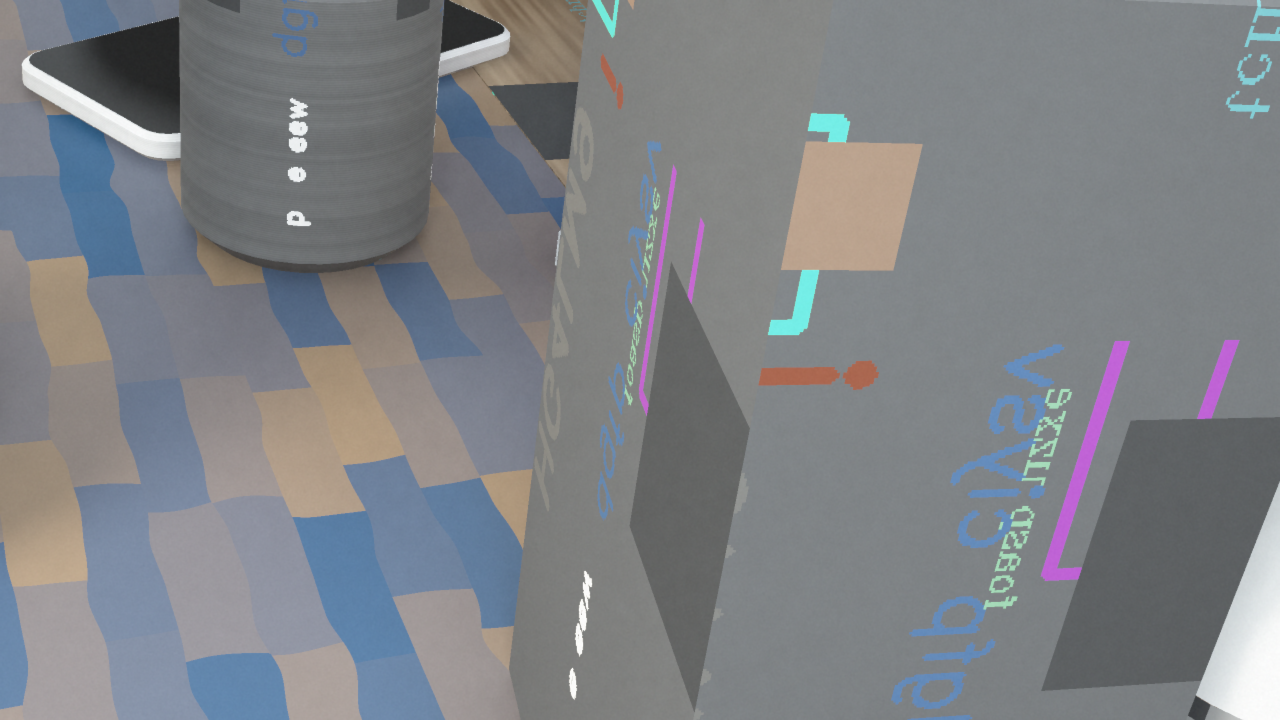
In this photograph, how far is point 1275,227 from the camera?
0.633ft

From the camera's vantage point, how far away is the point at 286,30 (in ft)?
1.34

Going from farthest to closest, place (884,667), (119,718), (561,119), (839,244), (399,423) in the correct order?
1. (561,119)
2. (399,423)
3. (119,718)
4. (884,667)
5. (839,244)

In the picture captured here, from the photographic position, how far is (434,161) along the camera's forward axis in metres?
0.51

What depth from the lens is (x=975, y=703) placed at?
224 millimetres

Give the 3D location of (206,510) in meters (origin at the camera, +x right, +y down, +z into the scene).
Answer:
(-0.089, 0.031, 0.364)

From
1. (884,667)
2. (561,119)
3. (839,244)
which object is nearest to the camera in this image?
(839,244)

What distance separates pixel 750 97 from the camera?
0.625ft

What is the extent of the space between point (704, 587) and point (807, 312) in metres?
0.04

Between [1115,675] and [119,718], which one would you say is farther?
[119,718]

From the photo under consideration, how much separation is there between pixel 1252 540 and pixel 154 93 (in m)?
0.37

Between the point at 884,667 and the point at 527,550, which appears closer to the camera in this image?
the point at 884,667

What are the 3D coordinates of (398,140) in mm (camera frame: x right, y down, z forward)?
(-59, -54, 436)

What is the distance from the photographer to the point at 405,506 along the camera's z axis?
37.4 centimetres

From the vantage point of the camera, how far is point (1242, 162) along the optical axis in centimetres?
18.7

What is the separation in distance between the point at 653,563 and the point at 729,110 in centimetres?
6.5

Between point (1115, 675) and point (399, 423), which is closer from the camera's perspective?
point (1115, 675)

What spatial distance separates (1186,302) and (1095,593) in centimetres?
4.2

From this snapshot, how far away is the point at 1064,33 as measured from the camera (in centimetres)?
17.4

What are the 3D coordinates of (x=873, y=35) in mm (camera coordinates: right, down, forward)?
(22, -31, 169)

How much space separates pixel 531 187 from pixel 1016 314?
0.33m

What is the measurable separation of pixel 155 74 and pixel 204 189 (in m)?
0.09

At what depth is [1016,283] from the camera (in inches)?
7.45
